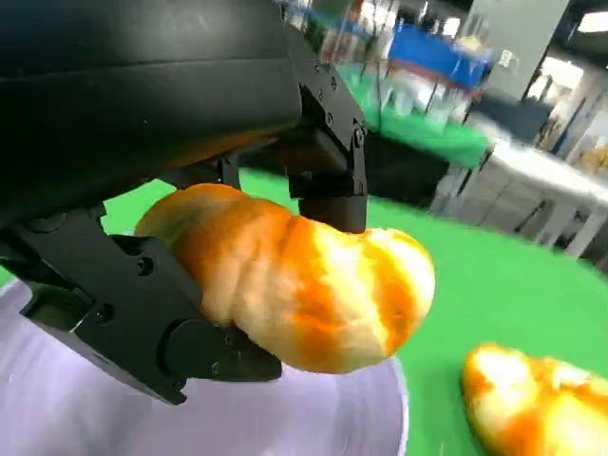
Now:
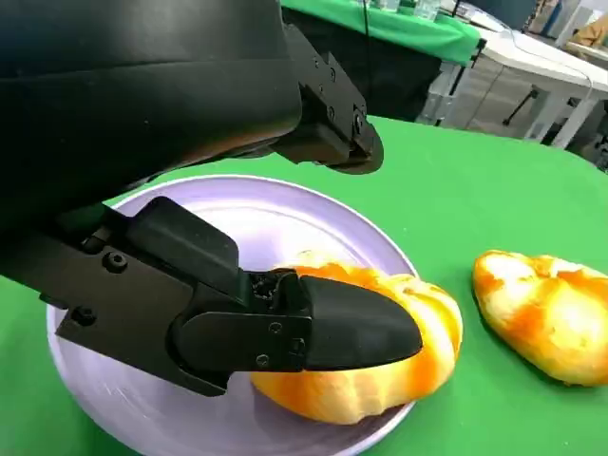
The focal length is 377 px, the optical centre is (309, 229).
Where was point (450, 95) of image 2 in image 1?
[458, 195]
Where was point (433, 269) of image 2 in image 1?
[422, 359]
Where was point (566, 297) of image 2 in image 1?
[569, 411]
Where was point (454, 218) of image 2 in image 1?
[449, 311]
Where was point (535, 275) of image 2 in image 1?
[533, 383]
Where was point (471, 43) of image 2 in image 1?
[479, 149]
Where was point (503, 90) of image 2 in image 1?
[513, 200]
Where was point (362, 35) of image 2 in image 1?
[374, 134]
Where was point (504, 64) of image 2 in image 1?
[512, 173]
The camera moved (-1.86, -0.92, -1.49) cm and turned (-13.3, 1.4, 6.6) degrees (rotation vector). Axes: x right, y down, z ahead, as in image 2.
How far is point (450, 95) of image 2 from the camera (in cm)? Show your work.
Same point in image 1: (458, 195)
Lens distortion: small
Corrected for the turn = (458, 195) rotated by (13.3, -1.4, -6.6) degrees = (445, 87)
Disparity in y = 87 − 95 = -8 px, too small to triangulate
Estimated depth ≈ 89.4 cm
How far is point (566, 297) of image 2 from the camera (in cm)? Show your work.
Same point in image 1: (569, 411)
Lens distortion: small
Corrected for the turn = (569, 411) rotated by (13.3, -1.4, -6.6) degrees = (551, 284)
Disparity in x = 551 − 566 = -15 px
Pixels from centre = 551 − 309 = 242 px
Depth = (focal length × move right − pixels from centre × move ahead) ÷ disparity = (377 × (-1.86) − 242 × (-1.49)) ÷ (-15) = (-701.22 − (-360.58)) ÷ (-15) = -340.64 ÷ (-15) = 22.7 cm
